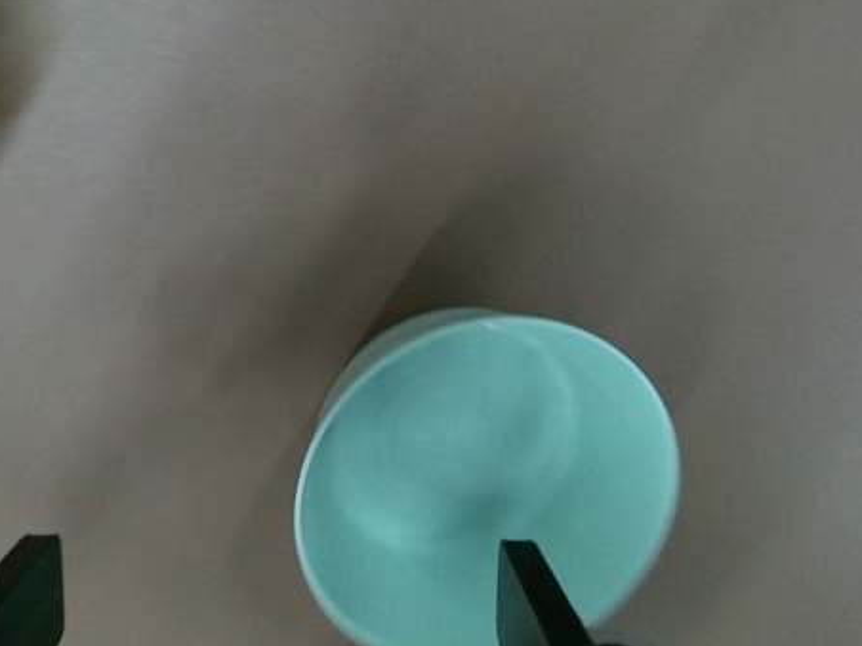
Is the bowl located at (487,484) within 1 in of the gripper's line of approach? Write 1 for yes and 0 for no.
0

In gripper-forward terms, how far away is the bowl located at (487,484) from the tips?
Roughly 9.0 cm.

